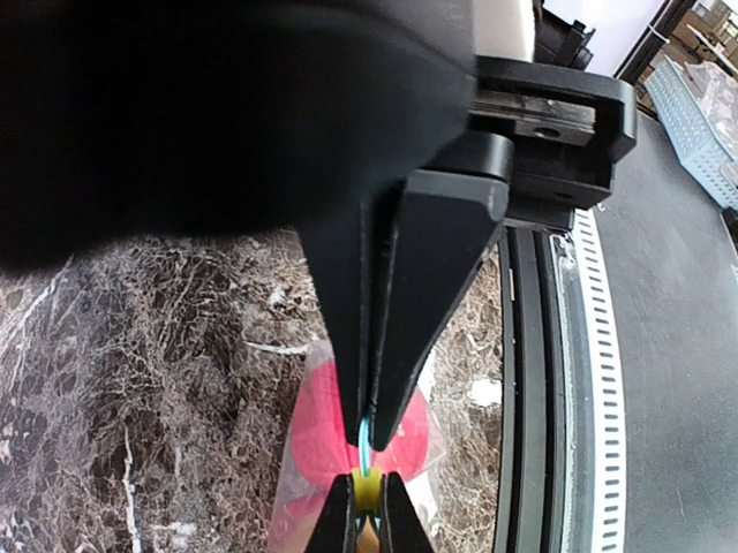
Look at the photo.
### distance from camera to the point at x=579, y=436? Give it in cm. Digits only.
25.4

### Depth-wise, the point at x=51, y=452 or the point at x=625, y=493: which comes first?
point at x=51, y=452

### How far is the point at x=96, y=411 away from the point at x=51, y=452? Give it in cm. Digits only.
4.4

### What's the depth of the point at x=96, y=411 in this frame? Give it in cm. Digits only.
20.0

### what depth is the point at x=491, y=270 at
Give it in cm. Digits only.
31.0

### From this vantage point, how far off is the point at x=241, y=300? Give it in cm. Digits only.
25.7

### Checking: how far is the point at x=299, y=280 from my camera right now? Give it in cm. Digits only.
27.2

